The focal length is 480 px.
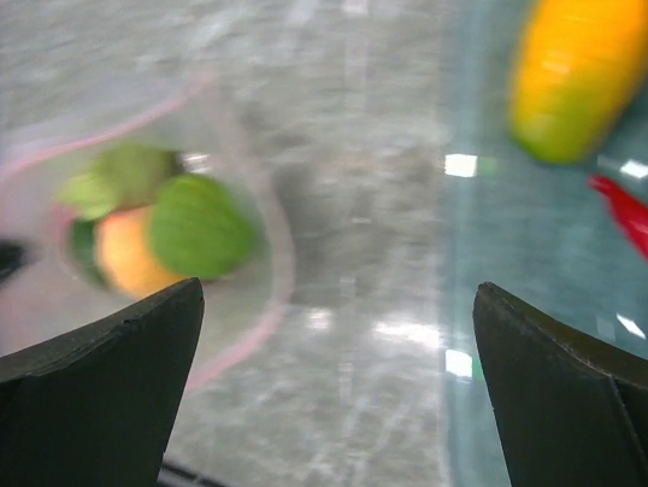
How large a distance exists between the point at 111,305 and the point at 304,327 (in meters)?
0.24

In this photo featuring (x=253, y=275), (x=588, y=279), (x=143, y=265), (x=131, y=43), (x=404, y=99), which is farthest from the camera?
(x=131, y=43)

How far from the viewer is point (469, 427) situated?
32.8cm

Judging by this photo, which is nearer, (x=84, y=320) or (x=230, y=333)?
(x=230, y=333)

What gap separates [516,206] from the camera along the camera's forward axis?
0.993ft

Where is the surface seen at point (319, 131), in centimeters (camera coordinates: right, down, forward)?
(-0.3, -8.8, 37.4)

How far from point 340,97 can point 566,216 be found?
18.5 centimetres

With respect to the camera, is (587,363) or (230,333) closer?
(587,363)

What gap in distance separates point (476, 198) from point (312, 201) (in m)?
0.13

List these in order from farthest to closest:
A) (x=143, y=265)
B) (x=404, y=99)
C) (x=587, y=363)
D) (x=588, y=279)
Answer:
(x=143, y=265)
(x=404, y=99)
(x=588, y=279)
(x=587, y=363)

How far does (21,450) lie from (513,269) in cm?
28.9

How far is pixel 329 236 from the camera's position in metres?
0.38

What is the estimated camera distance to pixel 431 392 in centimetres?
34.1

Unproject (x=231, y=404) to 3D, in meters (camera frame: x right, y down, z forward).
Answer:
(-0.084, 0.147, 0.440)

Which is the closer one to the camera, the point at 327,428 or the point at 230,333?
the point at 327,428

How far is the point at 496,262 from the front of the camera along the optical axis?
1.021 ft

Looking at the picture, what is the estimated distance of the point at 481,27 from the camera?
0.31 metres

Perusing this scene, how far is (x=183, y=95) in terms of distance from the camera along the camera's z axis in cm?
44.6

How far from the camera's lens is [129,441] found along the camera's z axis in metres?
0.11

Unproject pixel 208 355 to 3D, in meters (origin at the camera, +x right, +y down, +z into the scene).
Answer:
(-0.107, 0.104, 0.450)

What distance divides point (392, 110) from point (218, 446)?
342mm

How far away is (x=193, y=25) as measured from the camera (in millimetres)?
434

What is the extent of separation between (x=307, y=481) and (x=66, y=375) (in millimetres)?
366
